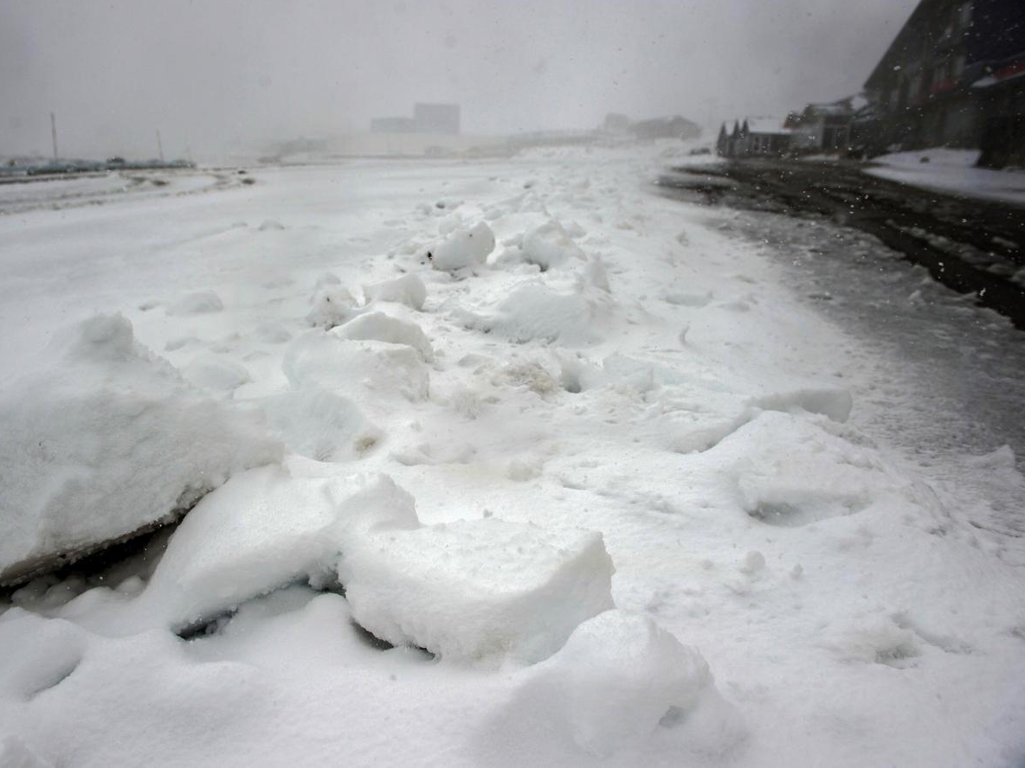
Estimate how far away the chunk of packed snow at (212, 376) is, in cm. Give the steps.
Endpoints: (182, 368), (246, 383)
Real size ≈ 34.8 cm
Size in pixels = √((246 − 182)² + (383 − 368)²) = 66 px
Focal length ≈ 610 px
Depth = focal length × real size ÷ size in pixels = 610 × 34.8 ÷ 66 = 321.6 cm
